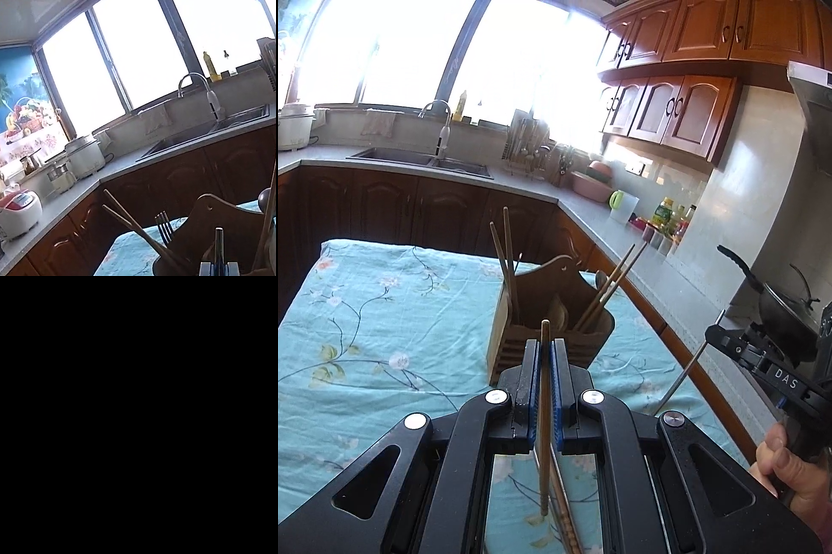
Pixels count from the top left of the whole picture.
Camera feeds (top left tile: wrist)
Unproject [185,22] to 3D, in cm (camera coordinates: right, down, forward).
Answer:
(30.1, -90.1, 190.3)

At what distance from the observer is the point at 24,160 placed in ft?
6.245

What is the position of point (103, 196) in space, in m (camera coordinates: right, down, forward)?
(-0.225, 0.354, 1.645)

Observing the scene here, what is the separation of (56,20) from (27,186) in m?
1.548

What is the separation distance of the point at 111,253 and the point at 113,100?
1.771 meters

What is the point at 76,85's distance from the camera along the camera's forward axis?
8.094ft

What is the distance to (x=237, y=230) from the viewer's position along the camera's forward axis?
0.279 metres

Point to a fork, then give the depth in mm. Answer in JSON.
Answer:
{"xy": [164, 227], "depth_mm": 332}

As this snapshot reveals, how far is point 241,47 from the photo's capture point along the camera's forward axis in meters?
1.750

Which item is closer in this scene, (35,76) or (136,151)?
(136,151)

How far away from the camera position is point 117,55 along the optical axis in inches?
87.83

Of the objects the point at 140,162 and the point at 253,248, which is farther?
the point at 140,162

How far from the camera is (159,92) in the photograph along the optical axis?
213.8 centimetres

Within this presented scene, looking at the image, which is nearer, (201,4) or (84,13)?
(201,4)

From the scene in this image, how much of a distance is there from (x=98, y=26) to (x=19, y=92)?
0.866 metres

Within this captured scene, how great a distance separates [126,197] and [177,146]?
46.5 cm

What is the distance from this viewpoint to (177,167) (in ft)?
4.609

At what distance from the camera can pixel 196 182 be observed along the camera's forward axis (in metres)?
1.381
